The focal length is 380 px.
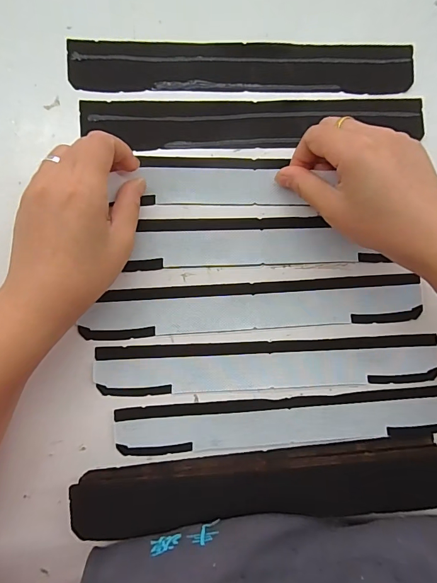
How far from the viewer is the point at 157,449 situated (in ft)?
0.952

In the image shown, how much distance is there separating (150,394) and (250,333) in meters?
0.088

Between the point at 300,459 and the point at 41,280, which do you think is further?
the point at 300,459

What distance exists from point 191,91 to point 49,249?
0.161 meters

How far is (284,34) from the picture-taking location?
0.276 m

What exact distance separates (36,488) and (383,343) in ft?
0.932

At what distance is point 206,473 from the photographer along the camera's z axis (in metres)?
0.272

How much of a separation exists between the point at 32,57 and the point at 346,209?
24.8 centimetres

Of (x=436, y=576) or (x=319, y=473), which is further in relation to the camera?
(x=319, y=473)

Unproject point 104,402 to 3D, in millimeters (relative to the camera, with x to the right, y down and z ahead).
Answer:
(-84, 81, 285)

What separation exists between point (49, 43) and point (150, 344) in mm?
232

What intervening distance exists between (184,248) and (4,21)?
0.209 meters

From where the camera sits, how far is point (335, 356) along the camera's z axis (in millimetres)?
299

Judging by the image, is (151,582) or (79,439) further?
(79,439)

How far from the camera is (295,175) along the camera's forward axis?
263 mm

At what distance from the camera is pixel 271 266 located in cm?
29.2

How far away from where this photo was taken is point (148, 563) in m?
0.208

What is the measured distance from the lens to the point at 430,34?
11.09 inches

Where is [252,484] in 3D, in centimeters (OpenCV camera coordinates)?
(2.4, 13.2, 26.8)

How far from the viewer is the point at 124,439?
0.942 feet

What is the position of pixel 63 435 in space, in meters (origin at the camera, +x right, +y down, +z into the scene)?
(-0.115, 0.106, 0.287)
